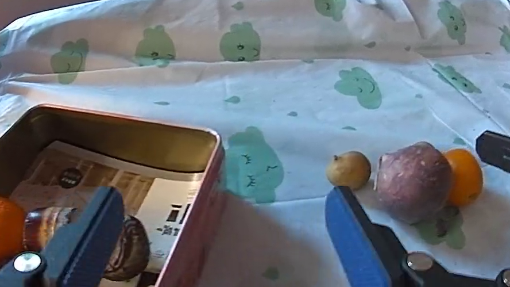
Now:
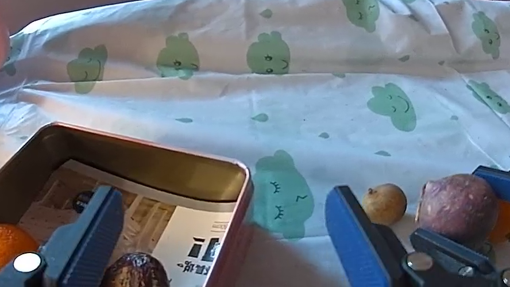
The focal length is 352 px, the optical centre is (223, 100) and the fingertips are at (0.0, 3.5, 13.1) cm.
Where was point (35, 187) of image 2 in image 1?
[22, 165]
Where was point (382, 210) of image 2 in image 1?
[347, 173]
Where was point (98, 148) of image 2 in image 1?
[82, 129]
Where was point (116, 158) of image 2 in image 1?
[99, 140]
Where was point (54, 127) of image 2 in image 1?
[41, 108]
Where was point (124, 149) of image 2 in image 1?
[107, 129]
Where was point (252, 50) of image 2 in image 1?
[225, 40]
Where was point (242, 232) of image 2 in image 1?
[215, 198]
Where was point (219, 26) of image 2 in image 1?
[194, 18]
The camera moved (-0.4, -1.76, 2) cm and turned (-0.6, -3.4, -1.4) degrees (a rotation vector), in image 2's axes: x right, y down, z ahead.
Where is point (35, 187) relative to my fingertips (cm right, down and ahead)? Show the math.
In image 1: (22, 165)
Lens distortion: too large to triangulate
Estimated depth ≈ 21.5 cm
Right of the camera ≈ -13.1 cm
Down from the camera ≈ 6.0 cm
Offset = (right, down, depth) - fingertips = (-13.1, 6.0, 21.5) - (0.0, 3.5, 13.1) = (-13.1, 2.5, 8.4) cm
Between the fingers? no
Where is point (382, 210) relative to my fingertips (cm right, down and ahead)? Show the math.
In image 1: (347, 173)
Lens distortion: too large to triangulate
Estimated depth ≈ 18.3 cm
Right of the camera ≈ 9.3 cm
Down from the camera ≈ 6.4 cm
Offset = (right, down, depth) - fingertips = (9.3, 6.4, 18.3) - (0.0, 3.5, 13.1) = (9.3, 2.9, 5.2) cm
Between the fingers? no
